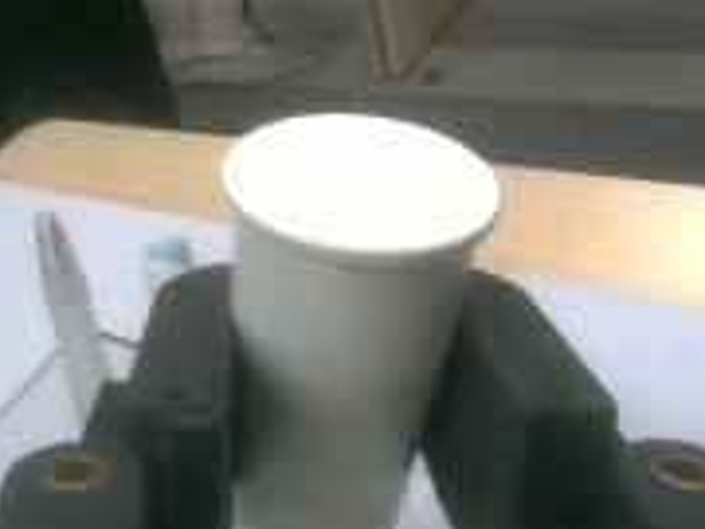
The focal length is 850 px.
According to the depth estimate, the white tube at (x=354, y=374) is 0.08 m from the camera.
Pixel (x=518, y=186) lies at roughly 0.44 m from the camera.
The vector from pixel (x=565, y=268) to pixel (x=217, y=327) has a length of 0.32 m.
